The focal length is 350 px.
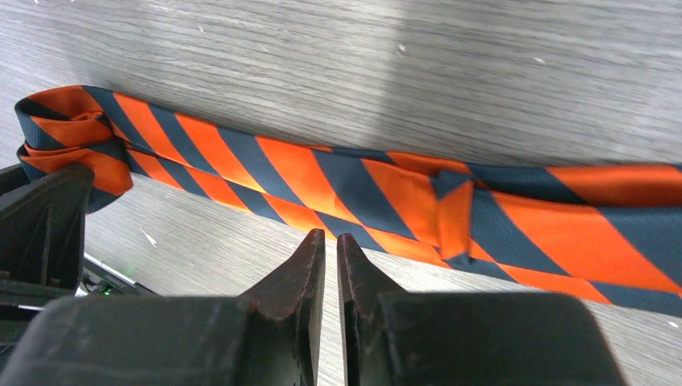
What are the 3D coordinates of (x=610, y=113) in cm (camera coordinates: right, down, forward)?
(8.4, -2.6, 10.5)

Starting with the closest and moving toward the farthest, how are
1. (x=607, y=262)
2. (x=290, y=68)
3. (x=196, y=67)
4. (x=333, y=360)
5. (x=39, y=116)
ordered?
(x=607, y=262) → (x=290, y=68) → (x=196, y=67) → (x=39, y=116) → (x=333, y=360)

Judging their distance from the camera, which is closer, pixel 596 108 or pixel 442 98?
pixel 596 108

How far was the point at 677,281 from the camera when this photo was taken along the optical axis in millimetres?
115

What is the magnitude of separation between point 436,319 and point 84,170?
0.246 meters

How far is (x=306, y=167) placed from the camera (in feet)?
0.535

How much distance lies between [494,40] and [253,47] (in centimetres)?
9.7

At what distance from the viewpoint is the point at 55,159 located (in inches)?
7.88

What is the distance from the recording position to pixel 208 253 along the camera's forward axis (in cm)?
27.6

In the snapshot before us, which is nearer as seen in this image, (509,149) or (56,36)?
(509,149)

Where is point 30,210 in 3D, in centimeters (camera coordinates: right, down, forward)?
(-15.9, 0.7, 17.9)

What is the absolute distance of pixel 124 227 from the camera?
325 millimetres

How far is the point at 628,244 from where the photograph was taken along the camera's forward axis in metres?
0.115

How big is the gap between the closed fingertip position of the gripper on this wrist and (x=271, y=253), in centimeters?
9.6

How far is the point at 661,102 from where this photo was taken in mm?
98

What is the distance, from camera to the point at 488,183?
0.131 metres

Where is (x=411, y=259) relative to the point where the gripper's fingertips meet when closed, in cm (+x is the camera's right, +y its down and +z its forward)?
(3.9, 1.2, 2.0)

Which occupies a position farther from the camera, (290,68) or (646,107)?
(290,68)

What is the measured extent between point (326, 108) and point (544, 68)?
8.2cm

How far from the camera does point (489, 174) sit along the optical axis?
0.129 metres

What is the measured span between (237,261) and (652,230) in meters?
0.234

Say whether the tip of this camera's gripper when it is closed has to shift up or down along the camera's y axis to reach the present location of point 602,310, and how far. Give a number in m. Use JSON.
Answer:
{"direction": "down", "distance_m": 0.029}

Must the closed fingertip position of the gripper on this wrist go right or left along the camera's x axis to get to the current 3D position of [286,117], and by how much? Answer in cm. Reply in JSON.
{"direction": "left", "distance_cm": 2.1}

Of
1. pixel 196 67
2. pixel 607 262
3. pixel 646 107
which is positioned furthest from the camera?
pixel 196 67

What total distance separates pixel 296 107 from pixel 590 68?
0.109 metres

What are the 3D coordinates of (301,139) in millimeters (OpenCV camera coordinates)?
(-17, -28, 167)
